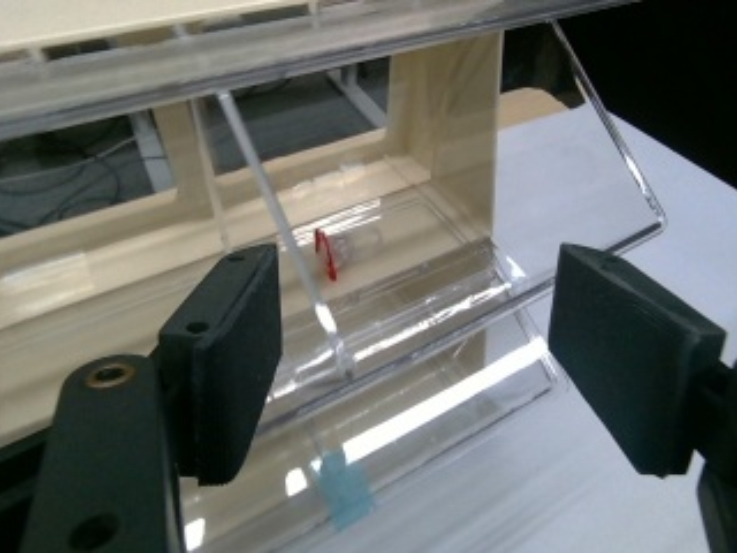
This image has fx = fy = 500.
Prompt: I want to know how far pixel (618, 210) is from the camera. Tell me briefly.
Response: Around 18.6 centimeters.

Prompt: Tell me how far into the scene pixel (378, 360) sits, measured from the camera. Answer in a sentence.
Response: I'd estimate 13.7 centimeters.

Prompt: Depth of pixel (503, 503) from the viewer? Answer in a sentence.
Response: It's roughly 29.9 centimeters from the lens.

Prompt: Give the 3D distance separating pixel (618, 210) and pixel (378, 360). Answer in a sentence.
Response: It comes to 11.5 centimeters.

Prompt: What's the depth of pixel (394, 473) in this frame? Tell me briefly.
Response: Depth: 22.7 centimeters.

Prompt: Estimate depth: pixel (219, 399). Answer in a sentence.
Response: I'd estimate 7.6 centimeters.

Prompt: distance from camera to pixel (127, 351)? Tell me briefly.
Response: Maybe 21.6 centimeters.

